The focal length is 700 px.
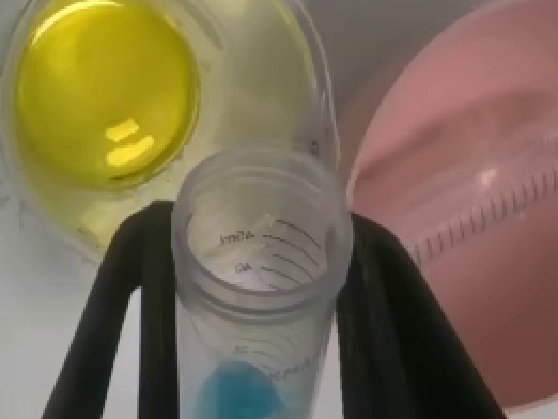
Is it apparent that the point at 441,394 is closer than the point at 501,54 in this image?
Yes

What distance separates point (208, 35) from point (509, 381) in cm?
17.8

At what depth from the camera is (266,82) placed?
27.9 cm

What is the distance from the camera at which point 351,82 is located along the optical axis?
0.959 feet

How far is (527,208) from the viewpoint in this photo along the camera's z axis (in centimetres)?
30.3

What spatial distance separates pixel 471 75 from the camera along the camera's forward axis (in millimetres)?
282

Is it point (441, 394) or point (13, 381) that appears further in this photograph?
point (13, 381)

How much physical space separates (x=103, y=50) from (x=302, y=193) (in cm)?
15.2

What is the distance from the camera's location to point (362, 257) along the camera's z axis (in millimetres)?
112

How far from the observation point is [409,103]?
0.28 m

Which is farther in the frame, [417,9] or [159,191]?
[417,9]

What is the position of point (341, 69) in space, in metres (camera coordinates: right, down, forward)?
(0.024, -0.056, 0.291)

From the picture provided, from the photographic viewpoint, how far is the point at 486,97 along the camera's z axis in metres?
0.29

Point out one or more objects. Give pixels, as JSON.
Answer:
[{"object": "clear graduated tube", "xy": [522, 193]}, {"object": "beaker", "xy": [157, 86]}]

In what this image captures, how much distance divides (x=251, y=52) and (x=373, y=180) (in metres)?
0.07

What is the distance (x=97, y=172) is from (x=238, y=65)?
6.8 cm

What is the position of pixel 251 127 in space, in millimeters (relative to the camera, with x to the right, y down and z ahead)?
(-12, -32, 279)

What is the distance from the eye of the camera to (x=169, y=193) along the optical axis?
0.27 meters
